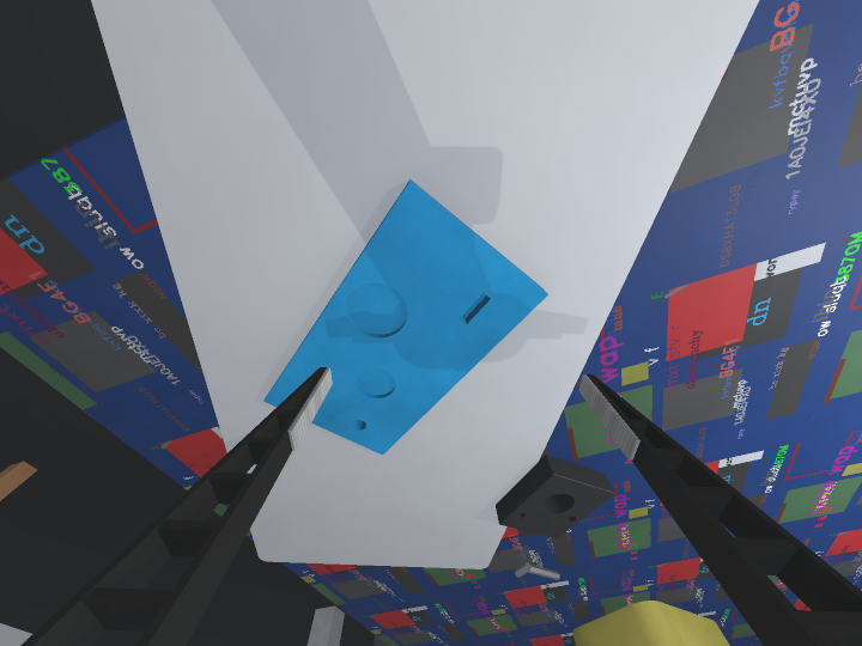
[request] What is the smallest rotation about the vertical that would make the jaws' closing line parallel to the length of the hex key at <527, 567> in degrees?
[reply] approx. 29 deg
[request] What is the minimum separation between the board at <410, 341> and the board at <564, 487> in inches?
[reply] approx. 5 inches
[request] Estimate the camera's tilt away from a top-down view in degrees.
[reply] approx. 30 deg
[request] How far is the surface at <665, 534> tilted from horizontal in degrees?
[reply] approx. 0 deg
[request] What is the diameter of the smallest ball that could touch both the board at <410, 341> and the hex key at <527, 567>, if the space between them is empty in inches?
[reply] approx. 11 inches
